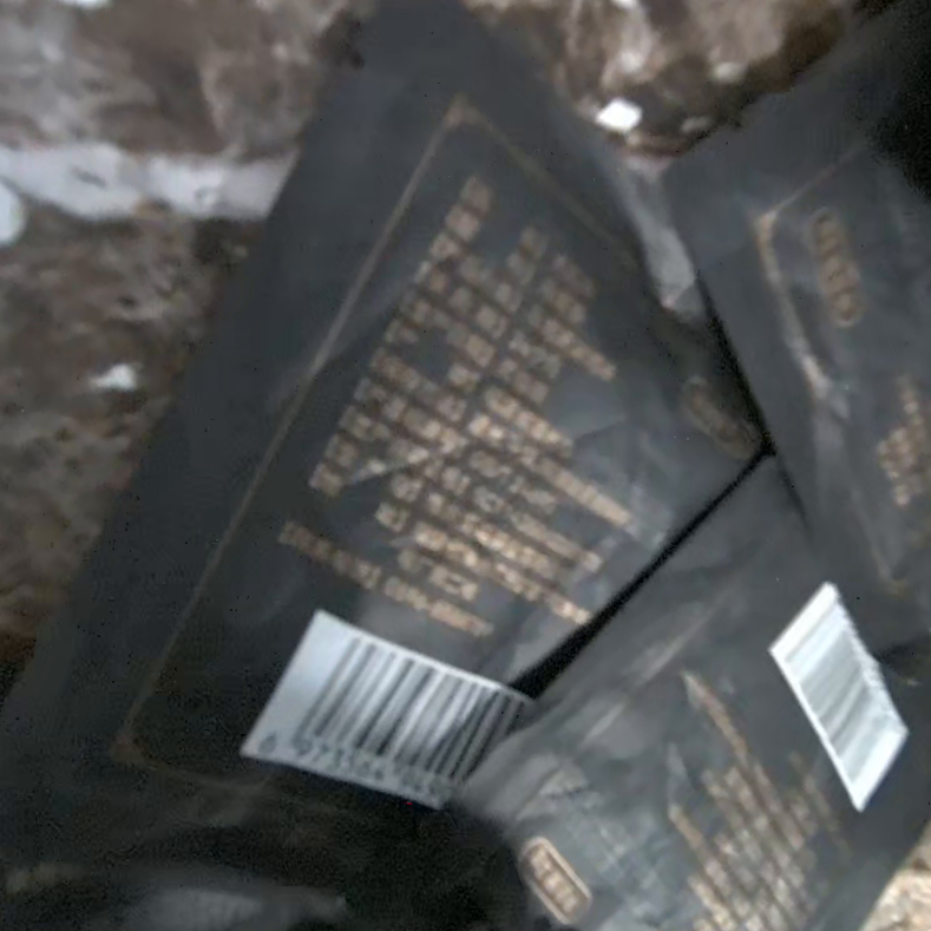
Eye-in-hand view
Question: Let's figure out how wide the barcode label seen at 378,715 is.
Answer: 1.6 centimetres.

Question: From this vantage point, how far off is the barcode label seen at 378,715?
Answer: 8.8 centimetres.

